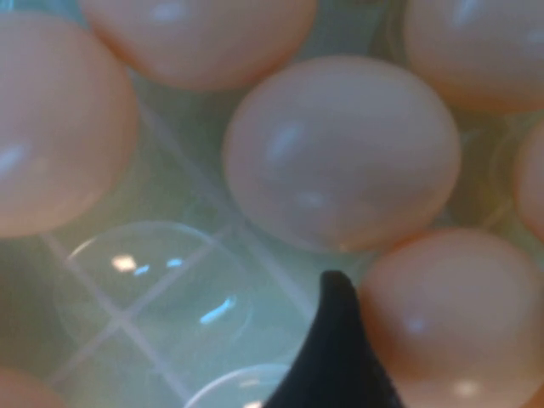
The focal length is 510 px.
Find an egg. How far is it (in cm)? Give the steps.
Location: (341, 159)
Edge pixels: (223, 153), (459, 153)
Size in the image = 459 − 223 = 236 px
True size ≈ 5.3 cm
Distance from the camera = focal length × true size / size in the image = 510 × 5.3 / 236 = 11.5 cm
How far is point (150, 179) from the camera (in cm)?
13.6
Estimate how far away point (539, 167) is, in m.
0.12
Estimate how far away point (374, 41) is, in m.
0.14
